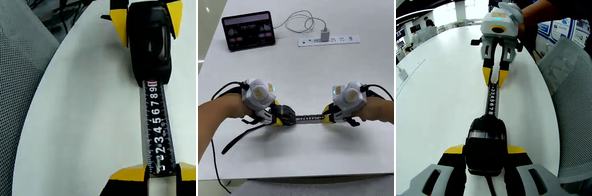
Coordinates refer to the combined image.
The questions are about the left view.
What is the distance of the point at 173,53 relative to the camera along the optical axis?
0.657ft

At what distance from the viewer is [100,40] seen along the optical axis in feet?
0.912

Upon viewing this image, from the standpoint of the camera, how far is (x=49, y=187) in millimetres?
145

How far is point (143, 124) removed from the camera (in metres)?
0.152

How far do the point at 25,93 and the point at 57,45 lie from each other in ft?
0.432

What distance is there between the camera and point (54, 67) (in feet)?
0.878

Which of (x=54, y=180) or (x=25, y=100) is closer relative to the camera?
(x=54, y=180)

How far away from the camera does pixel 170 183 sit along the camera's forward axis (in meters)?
0.108

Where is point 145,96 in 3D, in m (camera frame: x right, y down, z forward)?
(0.048, -0.001, 0.158)

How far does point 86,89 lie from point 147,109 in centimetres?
9.0

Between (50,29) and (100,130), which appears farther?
(50,29)

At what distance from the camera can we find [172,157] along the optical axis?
0.112 m

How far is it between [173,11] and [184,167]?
6.43 inches

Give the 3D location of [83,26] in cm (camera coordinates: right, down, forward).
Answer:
(-4.5, -16.1, 34.3)

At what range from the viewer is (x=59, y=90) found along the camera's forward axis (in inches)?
8.87

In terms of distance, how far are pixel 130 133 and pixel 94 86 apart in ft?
0.273
